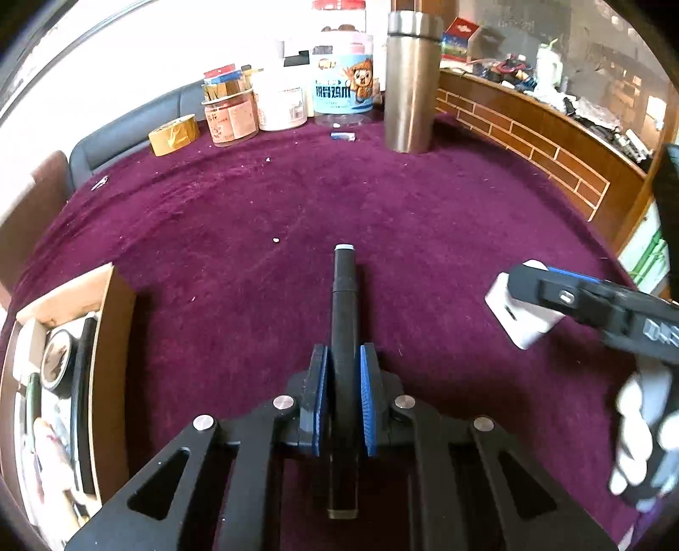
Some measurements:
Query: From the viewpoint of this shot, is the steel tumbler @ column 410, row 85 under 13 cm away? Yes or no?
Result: No
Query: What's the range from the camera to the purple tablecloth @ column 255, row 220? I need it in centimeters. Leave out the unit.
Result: 21.3
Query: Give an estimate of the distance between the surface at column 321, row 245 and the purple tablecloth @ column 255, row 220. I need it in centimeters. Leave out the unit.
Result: 7.0
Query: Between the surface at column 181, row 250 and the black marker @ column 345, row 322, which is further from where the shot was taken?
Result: surface at column 181, row 250
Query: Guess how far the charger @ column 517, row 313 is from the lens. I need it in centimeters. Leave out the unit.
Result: 13.0
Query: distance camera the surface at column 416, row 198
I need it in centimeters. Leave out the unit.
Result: 22.8
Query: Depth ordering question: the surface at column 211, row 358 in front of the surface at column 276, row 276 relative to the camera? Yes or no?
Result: Yes
